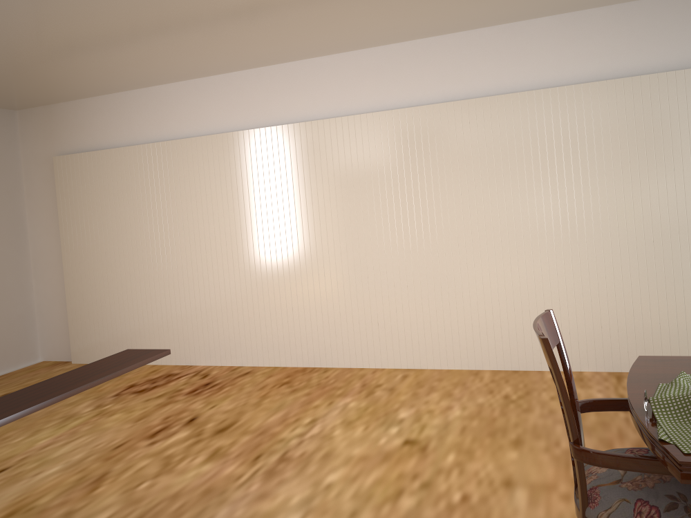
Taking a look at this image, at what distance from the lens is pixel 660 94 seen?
12.7ft

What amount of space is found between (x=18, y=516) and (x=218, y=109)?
10.8 feet

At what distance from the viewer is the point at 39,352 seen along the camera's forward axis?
606 centimetres

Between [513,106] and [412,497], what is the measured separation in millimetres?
2691

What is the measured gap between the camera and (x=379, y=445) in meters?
3.30

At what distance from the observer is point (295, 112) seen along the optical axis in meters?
4.83

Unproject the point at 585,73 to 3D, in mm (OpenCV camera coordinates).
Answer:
(1632, -1258, 4058)

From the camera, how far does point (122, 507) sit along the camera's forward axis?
9.44 feet

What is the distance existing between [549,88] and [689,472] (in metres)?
3.47

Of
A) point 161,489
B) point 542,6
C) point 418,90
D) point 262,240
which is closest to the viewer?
point 161,489

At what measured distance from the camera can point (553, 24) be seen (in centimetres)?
409

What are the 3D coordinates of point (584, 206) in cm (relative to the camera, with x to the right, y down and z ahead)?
(162, -36, 410)

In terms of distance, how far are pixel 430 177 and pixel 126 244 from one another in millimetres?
2822

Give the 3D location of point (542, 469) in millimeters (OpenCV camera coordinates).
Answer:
(899, 958, 2869)

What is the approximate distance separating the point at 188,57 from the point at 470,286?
2.66 metres

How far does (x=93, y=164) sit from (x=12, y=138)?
100cm

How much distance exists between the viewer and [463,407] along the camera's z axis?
3766mm

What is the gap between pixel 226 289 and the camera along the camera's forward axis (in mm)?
5160

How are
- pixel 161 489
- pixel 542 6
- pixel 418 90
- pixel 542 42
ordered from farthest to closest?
pixel 418 90 > pixel 542 42 > pixel 542 6 > pixel 161 489

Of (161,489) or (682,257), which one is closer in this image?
(161,489)

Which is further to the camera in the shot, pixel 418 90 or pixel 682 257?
pixel 418 90

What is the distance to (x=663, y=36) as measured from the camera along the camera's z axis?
3.87 meters

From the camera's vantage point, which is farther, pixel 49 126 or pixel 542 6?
pixel 49 126
